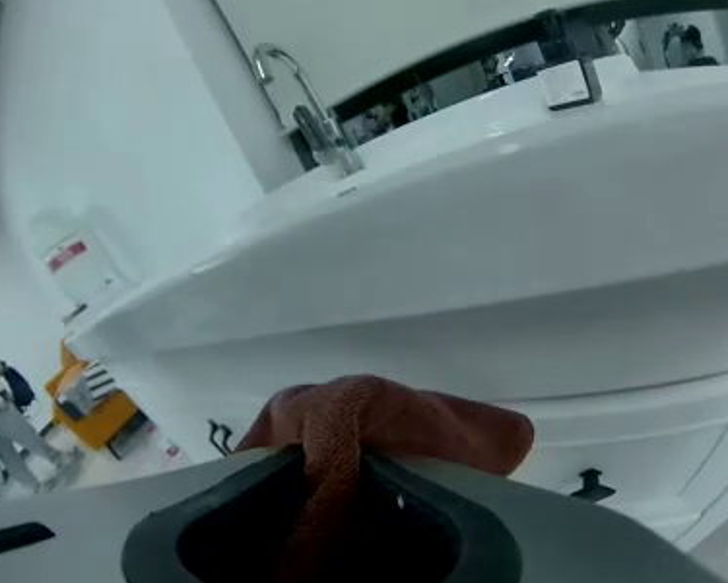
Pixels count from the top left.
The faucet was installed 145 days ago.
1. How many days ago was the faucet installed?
145 days
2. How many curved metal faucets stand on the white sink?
One
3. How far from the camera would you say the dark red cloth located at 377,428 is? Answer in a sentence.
In this image, the depth of the dark red cloth located at 377,428 is roughly 9.9 centimeters.
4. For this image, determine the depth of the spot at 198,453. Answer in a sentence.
The spot at 198,453 lies at roughly 48.4 centimeters from the camera.
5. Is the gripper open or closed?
Closed
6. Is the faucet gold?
No
